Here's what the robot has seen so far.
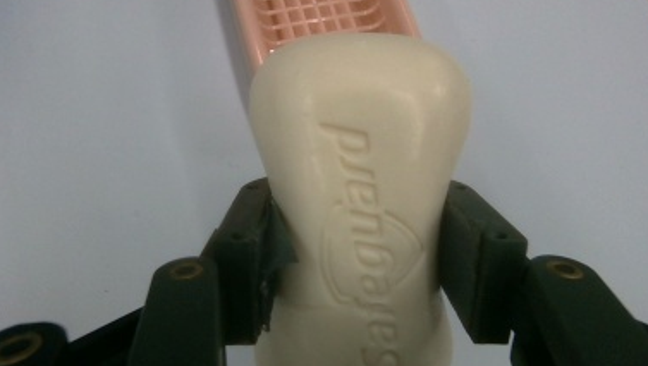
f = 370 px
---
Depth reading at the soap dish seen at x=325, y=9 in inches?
8.1 inches

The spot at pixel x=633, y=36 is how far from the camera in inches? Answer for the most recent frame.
9.6 inches

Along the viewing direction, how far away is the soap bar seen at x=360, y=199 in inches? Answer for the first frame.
3.2 inches

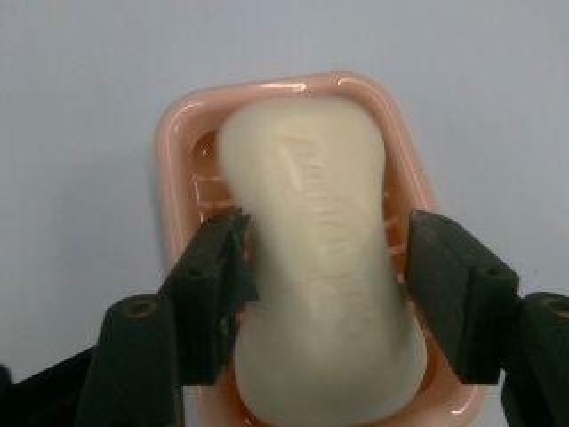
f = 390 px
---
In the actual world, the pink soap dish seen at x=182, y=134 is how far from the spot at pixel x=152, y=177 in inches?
1.1 inches

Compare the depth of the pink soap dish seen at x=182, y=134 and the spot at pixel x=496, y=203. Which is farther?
the spot at pixel x=496, y=203

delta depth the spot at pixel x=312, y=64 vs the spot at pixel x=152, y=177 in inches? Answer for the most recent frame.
0.9 inches

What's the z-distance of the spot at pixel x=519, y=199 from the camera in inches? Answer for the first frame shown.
8.0 inches

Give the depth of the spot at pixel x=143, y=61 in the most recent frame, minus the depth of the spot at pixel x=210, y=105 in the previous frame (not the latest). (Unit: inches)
-1.2 inches

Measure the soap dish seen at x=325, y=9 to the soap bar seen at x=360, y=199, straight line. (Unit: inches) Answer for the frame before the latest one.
6.3 inches

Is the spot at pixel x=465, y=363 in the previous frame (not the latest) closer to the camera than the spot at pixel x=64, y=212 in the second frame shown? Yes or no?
no

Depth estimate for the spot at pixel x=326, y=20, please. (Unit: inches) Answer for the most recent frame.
7.1 inches

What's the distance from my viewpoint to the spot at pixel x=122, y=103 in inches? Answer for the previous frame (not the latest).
7.3 inches

